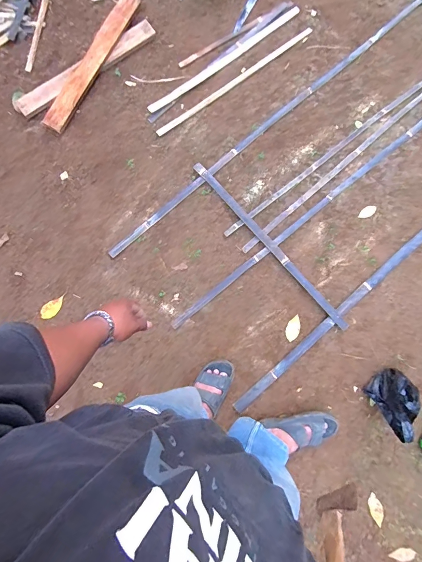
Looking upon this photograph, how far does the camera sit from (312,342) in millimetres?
1302

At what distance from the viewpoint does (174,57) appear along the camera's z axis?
1544mm

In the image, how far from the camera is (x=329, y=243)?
1371 mm

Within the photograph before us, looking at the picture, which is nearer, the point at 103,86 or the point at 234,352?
the point at 234,352

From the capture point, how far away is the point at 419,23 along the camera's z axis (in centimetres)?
157.2

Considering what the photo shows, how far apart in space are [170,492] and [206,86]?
167.1cm

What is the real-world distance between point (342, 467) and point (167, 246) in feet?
3.378

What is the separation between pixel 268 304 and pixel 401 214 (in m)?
0.674

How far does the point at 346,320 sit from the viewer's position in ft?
4.267

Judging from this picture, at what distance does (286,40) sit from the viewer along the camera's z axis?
1.546m

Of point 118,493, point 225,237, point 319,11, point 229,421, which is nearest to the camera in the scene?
point 118,493

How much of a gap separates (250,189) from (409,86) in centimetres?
90.2

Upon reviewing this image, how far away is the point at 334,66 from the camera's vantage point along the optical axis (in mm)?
1526

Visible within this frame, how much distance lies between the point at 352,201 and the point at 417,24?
40.36 inches

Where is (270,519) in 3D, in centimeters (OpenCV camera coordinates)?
(5.2, 21.0, 31.2)

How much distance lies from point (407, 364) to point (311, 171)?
2.783 ft

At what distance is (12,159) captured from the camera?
58.12 inches

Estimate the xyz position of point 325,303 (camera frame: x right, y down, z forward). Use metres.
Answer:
(0.436, 0.083, 1.291)

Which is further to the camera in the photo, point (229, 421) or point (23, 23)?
point (23, 23)

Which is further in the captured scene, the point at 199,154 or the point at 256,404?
the point at 199,154

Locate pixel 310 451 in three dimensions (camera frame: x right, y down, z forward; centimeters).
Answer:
(35.3, 60.0, 123.3)

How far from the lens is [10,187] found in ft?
4.794

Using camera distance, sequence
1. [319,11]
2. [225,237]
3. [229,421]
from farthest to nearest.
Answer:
[319,11] > [225,237] > [229,421]
